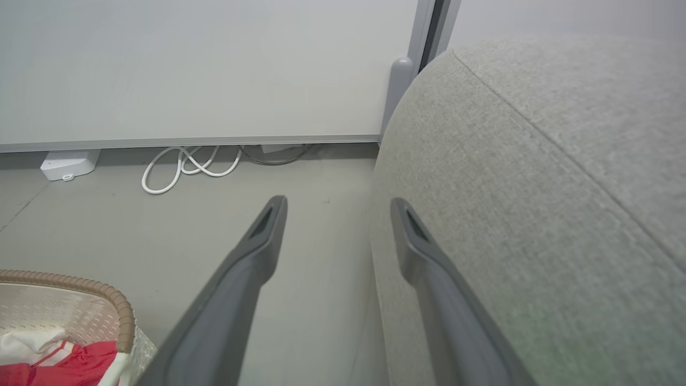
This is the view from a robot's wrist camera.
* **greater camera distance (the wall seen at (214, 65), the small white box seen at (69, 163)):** The small white box.
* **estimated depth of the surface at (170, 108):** 48.3 centimeters.
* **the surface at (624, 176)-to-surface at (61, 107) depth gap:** 37.0 centimeters.
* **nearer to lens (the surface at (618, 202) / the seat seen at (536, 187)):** The surface at (618, 202).
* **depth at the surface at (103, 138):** 50.9 centimeters.
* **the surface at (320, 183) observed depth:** 57.4 centimeters.
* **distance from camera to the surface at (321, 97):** 50.4 centimeters.
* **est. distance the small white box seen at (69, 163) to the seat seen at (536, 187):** 78.6 centimeters.
